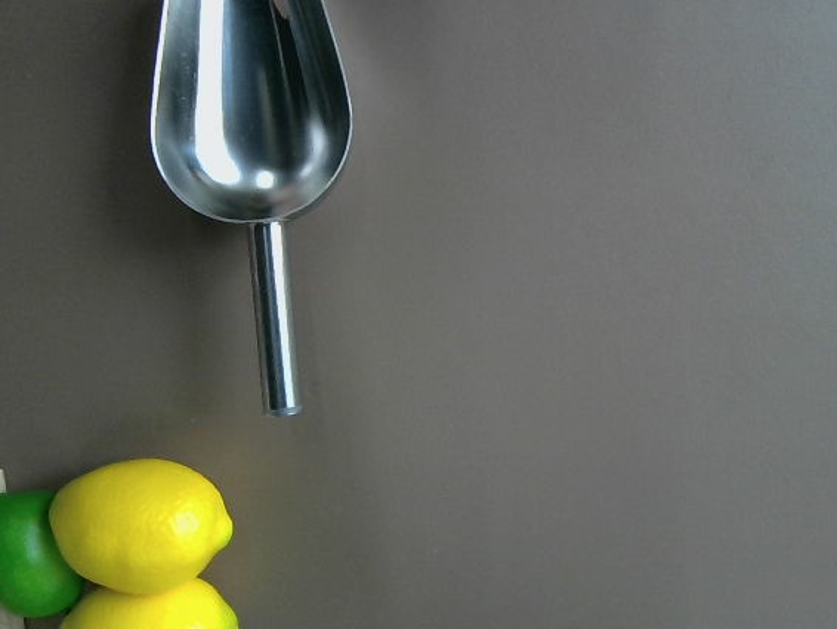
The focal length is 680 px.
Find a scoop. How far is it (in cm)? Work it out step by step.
Pixel: (252, 110)
Edge pixels: (164, 179), (334, 179)
Apparent span = 334 − 164 = 170 px
Actual span ≈ 8.1 cm
Depth = focal length × actual span ÷ apparent span = 680 × 8.1 ÷ 170 = 32.4 cm
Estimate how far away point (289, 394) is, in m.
0.330
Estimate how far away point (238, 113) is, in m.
0.354
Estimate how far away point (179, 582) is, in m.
0.355
